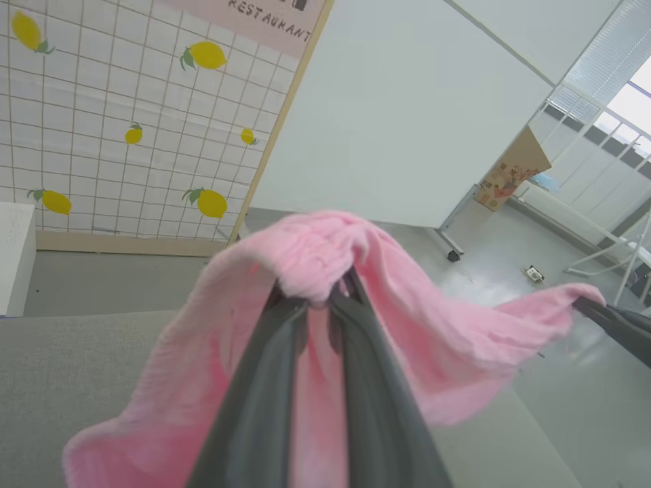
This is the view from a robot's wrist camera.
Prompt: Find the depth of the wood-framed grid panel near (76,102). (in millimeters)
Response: About 554 mm.

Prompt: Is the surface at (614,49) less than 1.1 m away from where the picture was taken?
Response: no

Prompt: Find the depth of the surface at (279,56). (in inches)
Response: 25.7 in, roughly.

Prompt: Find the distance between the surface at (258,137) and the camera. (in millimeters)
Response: Roughly 759 mm from the viewpoint.

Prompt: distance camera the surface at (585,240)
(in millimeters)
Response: It's roughly 3060 mm from the lens.

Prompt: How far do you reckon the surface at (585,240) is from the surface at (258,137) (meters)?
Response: About 3.414 m, straight-line.

